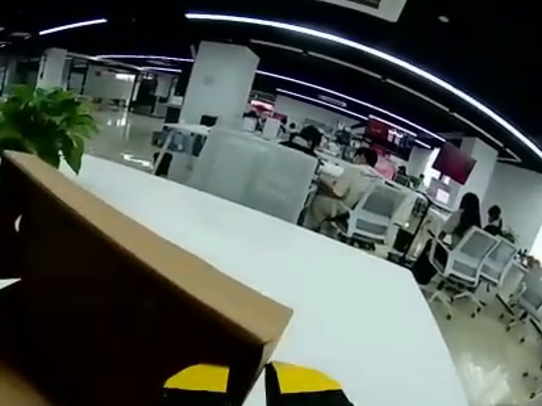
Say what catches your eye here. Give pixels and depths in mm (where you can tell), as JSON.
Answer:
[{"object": "green plant", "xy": [36, 121], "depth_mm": 457}, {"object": "lid", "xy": [134, 298]}, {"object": "table", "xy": [365, 312], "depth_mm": 582}]

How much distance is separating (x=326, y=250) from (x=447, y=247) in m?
2.194

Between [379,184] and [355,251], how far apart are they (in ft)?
5.228

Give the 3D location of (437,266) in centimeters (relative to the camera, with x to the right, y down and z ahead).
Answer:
(171.8, 57.7, 241.8)

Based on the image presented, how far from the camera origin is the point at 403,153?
3082mm

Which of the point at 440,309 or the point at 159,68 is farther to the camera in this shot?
the point at 159,68

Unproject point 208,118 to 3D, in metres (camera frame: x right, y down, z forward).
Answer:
(-1.209, -1.717, 5.314)

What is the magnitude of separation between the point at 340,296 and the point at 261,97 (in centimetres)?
556.1

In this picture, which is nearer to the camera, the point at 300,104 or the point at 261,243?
the point at 261,243

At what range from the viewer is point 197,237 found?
0.670 metres

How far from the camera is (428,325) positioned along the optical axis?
1.973ft

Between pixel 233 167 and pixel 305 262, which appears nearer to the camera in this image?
pixel 305 262

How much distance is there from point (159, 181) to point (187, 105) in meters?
4.995

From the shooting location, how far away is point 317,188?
9.346 feet

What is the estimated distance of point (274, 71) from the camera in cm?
545.9

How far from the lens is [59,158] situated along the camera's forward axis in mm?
527

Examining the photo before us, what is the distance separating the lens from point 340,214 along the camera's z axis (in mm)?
2619

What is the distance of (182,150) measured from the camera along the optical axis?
145.66 inches
